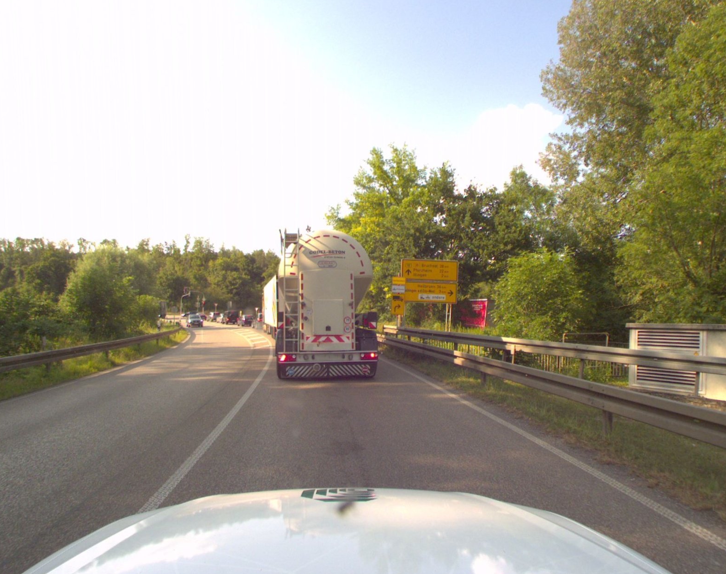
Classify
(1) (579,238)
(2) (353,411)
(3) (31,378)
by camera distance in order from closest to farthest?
(2) (353,411) → (3) (31,378) → (1) (579,238)

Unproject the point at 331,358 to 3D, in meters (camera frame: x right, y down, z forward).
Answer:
(-0.81, 1.72, 10.73)

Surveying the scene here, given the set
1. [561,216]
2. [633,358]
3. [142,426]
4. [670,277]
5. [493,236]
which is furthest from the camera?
[561,216]

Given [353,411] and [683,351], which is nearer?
[353,411]

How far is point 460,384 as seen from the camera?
31.9 ft

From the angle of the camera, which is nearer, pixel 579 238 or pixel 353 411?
pixel 353 411

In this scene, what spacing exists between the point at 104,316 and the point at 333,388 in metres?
16.7

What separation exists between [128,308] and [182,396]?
19.7 meters

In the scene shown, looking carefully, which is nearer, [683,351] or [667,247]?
[683,351]

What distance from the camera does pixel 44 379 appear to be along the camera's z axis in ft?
33.5

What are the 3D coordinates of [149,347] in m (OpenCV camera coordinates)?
(-10.40, 2.90, 20.82)

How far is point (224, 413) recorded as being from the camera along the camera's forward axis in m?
6.82

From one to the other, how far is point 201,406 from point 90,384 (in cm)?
477

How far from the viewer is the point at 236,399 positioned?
815 centimetres

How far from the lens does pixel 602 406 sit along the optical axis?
5531 millimetres

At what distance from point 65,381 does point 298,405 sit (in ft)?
23.9

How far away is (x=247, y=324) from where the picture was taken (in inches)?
2188

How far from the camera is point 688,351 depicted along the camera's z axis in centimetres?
1022

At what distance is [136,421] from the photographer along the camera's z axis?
6.27 meters

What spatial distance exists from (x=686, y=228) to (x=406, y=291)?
11.5 meters

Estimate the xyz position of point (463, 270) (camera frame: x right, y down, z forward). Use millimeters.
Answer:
(5918, -949, 27595)

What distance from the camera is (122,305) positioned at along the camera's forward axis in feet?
69.7

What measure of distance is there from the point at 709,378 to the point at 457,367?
5.36 metres
